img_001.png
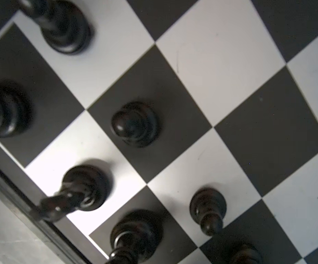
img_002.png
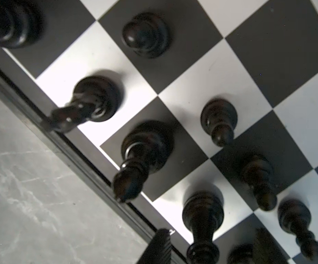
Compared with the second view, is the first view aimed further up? Yes
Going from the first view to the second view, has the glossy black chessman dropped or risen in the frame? Risen
